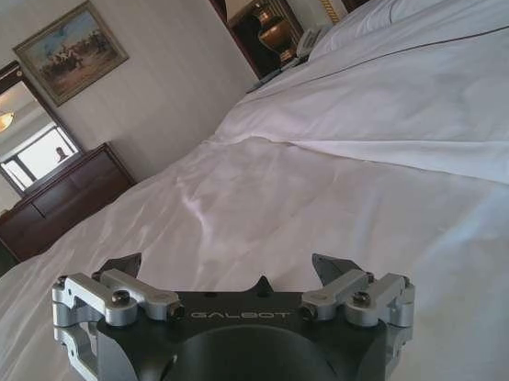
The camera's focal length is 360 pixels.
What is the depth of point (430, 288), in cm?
24.5
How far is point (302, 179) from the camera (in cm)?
52.3
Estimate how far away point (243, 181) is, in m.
0.661
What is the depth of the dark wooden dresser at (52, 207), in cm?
283.2
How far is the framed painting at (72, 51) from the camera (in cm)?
318.7
